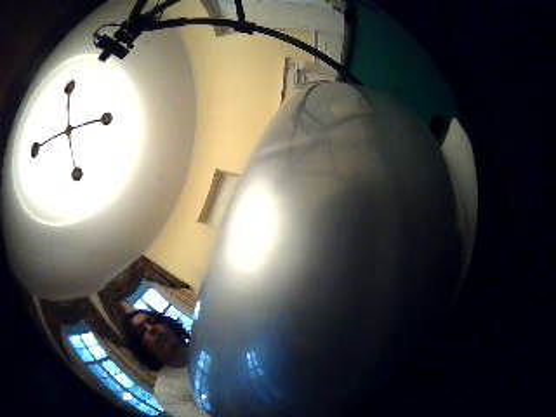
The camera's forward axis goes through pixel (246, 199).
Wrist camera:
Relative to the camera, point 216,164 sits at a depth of 3.51 m.
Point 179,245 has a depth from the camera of 2.91 m.
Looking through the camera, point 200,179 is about 3.75 m away.
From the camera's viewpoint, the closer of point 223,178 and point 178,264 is point 178,264.
